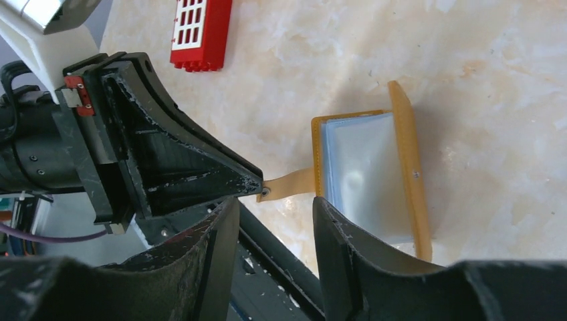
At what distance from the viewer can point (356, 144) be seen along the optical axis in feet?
0.722

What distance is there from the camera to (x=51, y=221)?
646mm

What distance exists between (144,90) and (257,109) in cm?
15.6

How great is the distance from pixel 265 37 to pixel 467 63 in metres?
0.194

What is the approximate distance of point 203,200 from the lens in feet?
0.675

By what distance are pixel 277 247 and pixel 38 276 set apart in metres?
0.272

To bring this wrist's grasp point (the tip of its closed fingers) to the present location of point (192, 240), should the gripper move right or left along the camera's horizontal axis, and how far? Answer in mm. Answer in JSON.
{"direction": "left", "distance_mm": 24}

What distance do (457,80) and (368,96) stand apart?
0.213 ft

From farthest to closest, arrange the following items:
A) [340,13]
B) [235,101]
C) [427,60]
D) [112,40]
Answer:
1. [112,40]
2. [235,101]
3. [340,13]
4. [427,60]

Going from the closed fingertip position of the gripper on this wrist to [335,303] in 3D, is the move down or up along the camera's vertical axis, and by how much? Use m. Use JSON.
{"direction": "down", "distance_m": 0.023}

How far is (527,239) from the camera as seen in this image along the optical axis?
0.179 meters

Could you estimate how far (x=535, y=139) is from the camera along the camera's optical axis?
179 millimetres

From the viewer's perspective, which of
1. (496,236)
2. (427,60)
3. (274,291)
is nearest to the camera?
(496,236)

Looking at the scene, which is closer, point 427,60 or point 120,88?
point 120,88

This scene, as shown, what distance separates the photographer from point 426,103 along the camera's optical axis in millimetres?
216

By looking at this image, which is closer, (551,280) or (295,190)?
(551,280)

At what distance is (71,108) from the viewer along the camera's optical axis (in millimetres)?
139

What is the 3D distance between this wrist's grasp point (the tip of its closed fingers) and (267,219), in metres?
0.156

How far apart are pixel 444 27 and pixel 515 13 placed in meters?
0.041

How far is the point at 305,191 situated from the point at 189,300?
17.3 centimetres

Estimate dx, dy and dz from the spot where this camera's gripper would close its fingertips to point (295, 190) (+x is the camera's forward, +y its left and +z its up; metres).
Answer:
(0.081, -0.014, -0.002)

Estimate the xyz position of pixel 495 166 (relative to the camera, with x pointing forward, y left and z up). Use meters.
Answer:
(0.191, -0.141, -0.002)

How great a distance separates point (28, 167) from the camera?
0.162 m

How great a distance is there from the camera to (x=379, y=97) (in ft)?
0.777

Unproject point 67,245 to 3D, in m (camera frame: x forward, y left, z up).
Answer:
(0.584, 0.443, -0.170)

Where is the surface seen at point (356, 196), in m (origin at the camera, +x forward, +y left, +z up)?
(0.215, -0.054, -0.026)

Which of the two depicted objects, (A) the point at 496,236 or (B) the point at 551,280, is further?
(A) the point at 496,236
